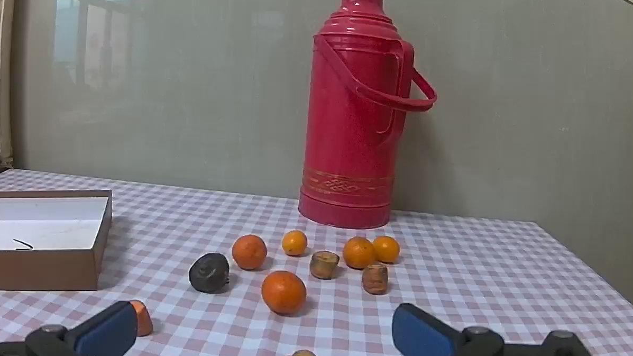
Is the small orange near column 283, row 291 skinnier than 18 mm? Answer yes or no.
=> no
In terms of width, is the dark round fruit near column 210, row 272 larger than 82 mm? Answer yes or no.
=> no
